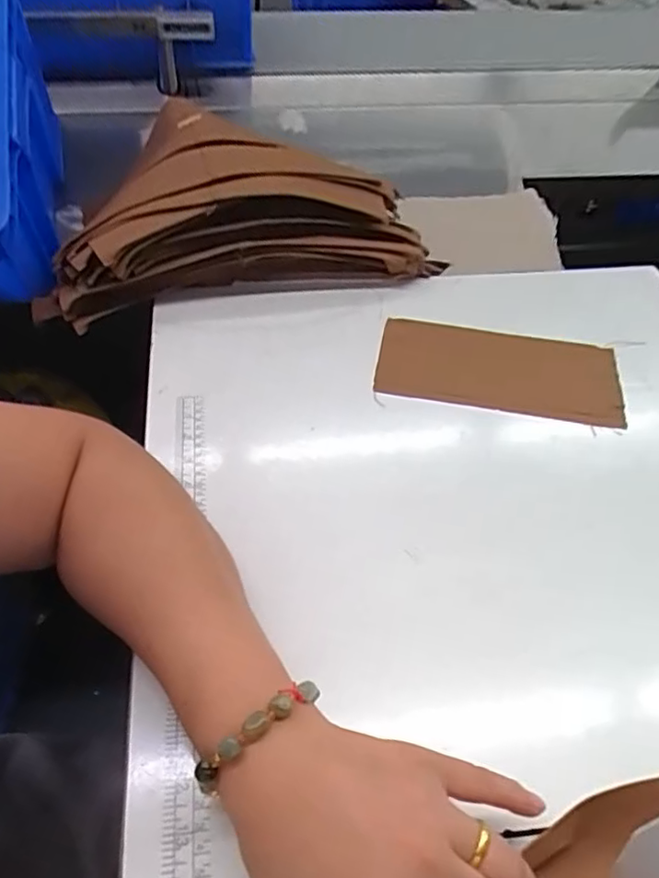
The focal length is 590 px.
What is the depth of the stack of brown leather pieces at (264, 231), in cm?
61.7
